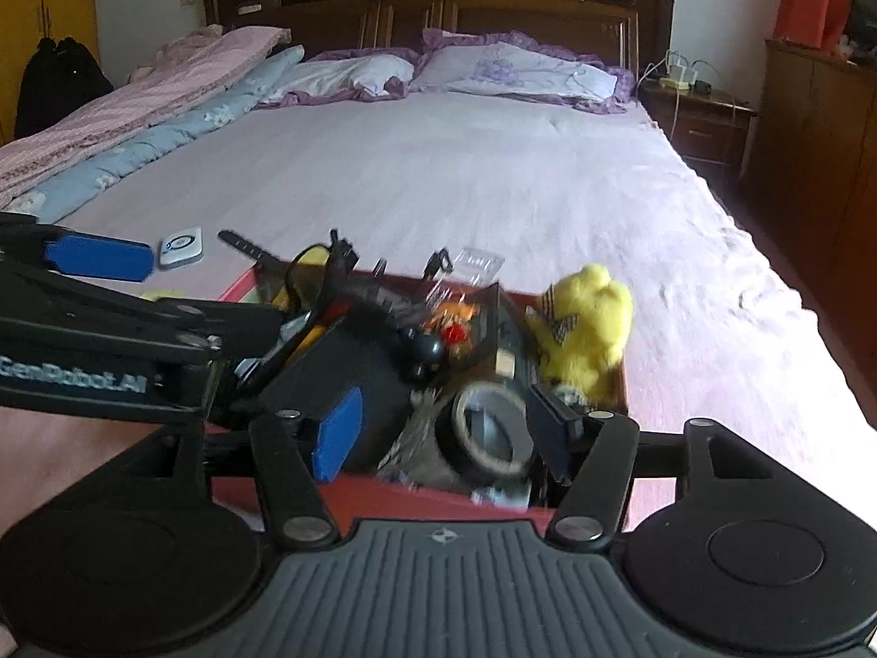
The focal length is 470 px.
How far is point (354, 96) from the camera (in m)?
1.37
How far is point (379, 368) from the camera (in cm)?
24.3
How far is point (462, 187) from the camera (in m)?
0.73
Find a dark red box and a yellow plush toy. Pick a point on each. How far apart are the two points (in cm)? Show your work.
Dark red box: pixel (428, 497), depth ≈ 18.4 cm
Yellow plush toy: pixel (586, 332), depth ≈ 25.6 cm
Offset in the image plane ≈ 10.9 cm
Depth offset = 25.6 - 18.4 = 7.2 cm
Straight-line distance = √(offset in the image plane² + depth offset²) = √(10.9² + 7.2²) = 13.1 cm
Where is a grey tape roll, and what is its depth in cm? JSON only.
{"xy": [490, 434], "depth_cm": 19.0}
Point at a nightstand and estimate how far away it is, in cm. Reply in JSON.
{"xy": [701, 123], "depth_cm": 137.7}
